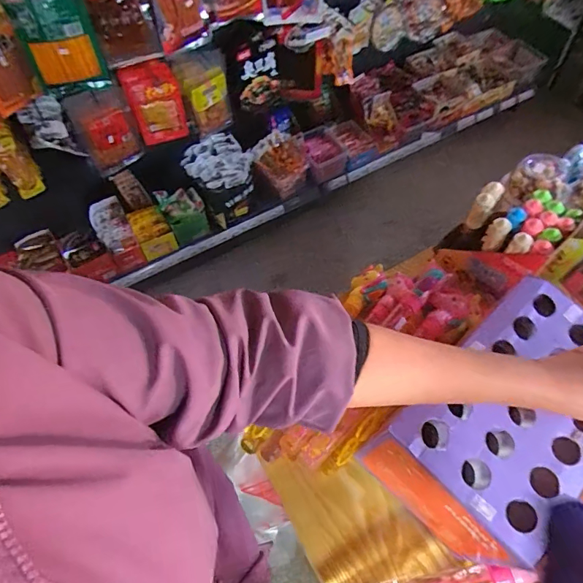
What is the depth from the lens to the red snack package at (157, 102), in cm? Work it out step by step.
Edges: (139, 62), (172, 141)
True span across the line of sight ≈ 27.2 cm
Span in the image = √((172 − 139)² + (141 − 62)²) = 86 px
Focal length ≈ 450 px
Depth = focal length × true span / span in the image = 450 × 27.2 / 86 = 142.3 cm
